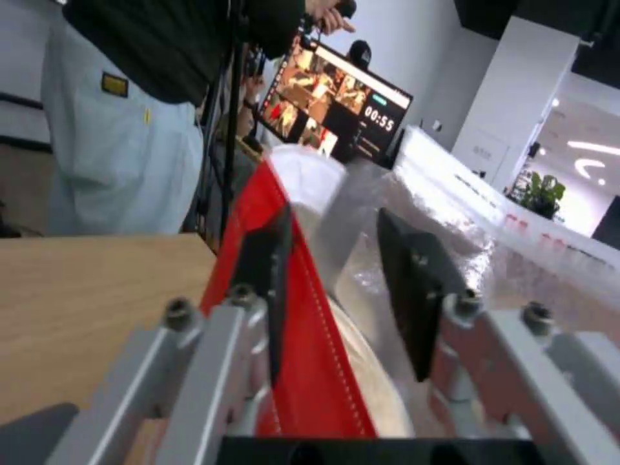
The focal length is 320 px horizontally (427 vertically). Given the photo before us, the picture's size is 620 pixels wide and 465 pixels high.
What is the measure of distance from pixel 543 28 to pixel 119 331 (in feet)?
19.295

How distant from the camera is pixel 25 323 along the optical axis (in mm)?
347

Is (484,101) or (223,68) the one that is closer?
(223,68)

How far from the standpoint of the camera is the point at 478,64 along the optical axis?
5.046 meters

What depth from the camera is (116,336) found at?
0.394 m

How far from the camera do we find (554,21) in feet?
14.282

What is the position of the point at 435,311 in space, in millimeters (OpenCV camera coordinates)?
(39, 17, 98)

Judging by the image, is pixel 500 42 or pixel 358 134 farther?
pixel 500 42

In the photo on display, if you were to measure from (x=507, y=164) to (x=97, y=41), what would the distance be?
5252 mm

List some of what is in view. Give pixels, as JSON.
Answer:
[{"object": "red bag wall", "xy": [310, 335]}]

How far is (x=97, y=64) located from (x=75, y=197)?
243 mm

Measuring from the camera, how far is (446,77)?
17.200 feet

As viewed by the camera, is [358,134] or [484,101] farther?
[484,101]

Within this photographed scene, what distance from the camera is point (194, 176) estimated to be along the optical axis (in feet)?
2.805

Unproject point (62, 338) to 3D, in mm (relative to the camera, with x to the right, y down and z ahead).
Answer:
(-284, 87, 357)

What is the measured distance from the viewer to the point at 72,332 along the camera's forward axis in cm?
36.8

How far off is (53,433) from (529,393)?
369 millimetres

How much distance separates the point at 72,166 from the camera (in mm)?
717
